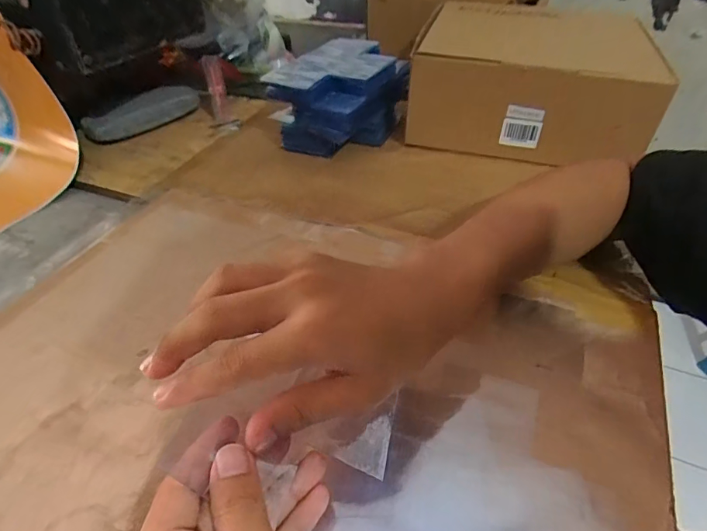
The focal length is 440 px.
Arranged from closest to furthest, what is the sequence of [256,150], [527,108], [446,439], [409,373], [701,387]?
[409,373] → [446,439] → [527,108] → [256,150] → [701,387]

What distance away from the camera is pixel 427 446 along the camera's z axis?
0.262 metres

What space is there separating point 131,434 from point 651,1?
157.2 cm

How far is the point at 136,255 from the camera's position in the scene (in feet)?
1.331

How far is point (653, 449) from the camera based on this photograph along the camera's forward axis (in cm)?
26.0

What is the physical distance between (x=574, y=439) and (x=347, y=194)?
300mm

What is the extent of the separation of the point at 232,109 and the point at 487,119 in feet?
1.211

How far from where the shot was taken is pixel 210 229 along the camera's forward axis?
0.431m

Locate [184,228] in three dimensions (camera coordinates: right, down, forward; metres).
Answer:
(-0.165, -0.036, 0.431)

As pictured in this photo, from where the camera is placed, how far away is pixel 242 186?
490mm

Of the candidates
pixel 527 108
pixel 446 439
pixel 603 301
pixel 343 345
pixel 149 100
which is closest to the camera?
pixel 343 345

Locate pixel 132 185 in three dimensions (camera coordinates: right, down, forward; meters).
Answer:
(-0.263, -0.094, 0.523)

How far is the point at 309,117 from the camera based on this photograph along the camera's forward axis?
20.26 inches

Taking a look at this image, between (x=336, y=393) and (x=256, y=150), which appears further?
(x=256, y=150)

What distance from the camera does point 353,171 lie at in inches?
19.87

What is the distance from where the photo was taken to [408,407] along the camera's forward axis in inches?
11.05

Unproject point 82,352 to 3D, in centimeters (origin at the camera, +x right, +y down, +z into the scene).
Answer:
(-19.7, 6.3, 32.0)

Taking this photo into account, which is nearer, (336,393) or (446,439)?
(336,393)

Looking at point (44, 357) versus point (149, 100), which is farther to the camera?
point (149, 100)

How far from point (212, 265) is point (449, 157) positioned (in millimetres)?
309

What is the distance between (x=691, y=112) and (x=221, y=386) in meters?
1.581

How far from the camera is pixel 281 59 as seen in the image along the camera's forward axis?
0.733m

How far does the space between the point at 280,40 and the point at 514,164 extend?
1.524 feet
